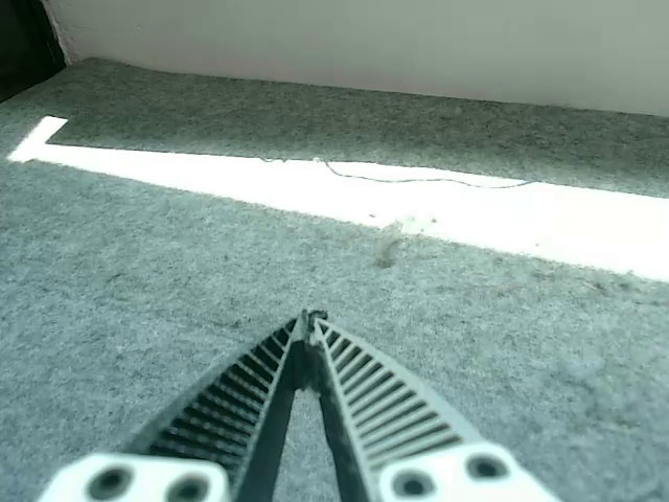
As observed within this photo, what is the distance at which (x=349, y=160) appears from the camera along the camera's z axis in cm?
37.0

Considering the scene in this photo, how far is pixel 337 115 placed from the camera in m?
0.423

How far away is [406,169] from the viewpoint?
0.357 metres

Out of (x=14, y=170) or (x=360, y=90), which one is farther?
(x=360, y=90)

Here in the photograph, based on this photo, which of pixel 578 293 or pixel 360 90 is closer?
pixel 578 293

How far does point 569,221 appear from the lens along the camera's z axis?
30.5cm

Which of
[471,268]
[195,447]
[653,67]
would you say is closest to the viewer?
[195,447]

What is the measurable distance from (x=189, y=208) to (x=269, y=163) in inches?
2.93

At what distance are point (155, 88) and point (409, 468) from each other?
1.629 ft

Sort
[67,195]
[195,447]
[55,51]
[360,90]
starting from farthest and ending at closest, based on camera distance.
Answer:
[55,51]
[360,90]
[67,195]
[195,447]

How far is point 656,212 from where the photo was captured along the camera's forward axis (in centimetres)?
30.7

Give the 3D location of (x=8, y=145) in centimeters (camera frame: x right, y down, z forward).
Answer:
(-28.5, -9.2, 41.3)

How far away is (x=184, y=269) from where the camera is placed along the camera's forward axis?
0.290 metres

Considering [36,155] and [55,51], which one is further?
[55,51]

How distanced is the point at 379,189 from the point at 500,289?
4.57 inches

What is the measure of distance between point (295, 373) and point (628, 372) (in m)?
0.183

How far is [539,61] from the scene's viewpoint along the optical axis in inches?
15.77

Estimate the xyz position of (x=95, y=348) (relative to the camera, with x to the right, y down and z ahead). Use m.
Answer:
(-0.126, 0.052, 0.250)

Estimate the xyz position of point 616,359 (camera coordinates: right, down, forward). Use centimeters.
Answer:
(13.7, 5.3, 23.0)

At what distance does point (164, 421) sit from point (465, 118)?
15.08 inches

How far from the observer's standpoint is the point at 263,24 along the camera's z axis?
0.453 m

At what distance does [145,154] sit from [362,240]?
0.208 m

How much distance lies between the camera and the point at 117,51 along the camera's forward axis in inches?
20.68
